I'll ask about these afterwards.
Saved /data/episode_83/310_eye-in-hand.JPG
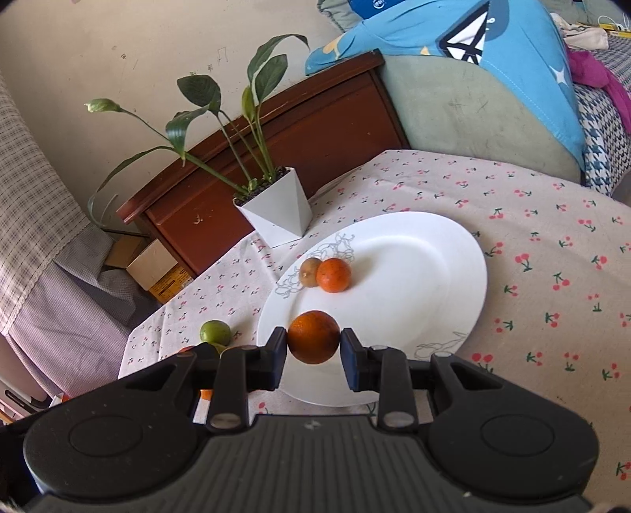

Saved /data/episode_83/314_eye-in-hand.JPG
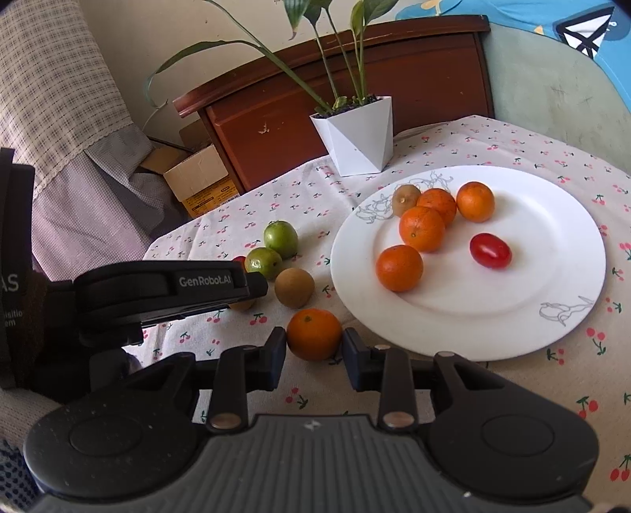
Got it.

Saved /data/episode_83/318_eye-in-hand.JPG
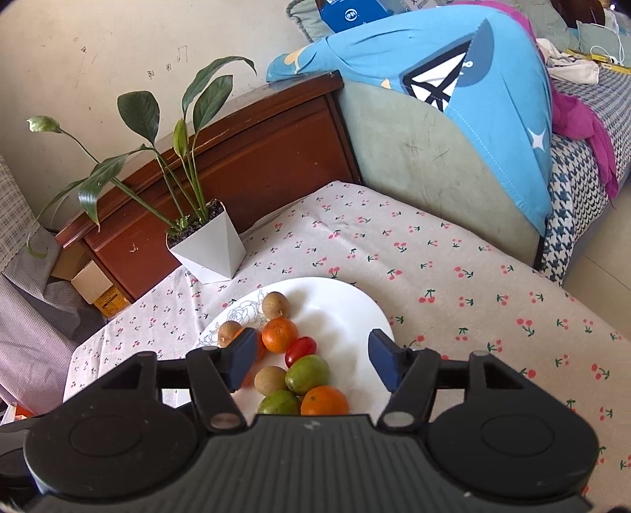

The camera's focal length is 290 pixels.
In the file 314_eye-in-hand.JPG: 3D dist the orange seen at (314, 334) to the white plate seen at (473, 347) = 79 mm
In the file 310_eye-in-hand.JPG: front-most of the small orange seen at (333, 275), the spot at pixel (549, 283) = the spot at pixel (549, 283)
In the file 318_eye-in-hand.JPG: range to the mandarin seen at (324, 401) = 178 mm
